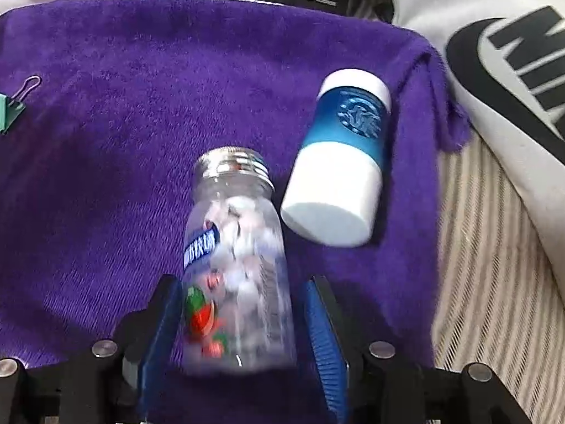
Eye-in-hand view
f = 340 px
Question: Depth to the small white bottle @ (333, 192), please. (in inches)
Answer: 4.4 in

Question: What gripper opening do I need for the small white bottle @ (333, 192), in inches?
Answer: 1.3 in

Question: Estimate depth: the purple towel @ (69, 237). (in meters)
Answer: 0.144 m

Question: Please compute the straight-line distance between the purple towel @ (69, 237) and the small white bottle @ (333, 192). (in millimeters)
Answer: 118 mm

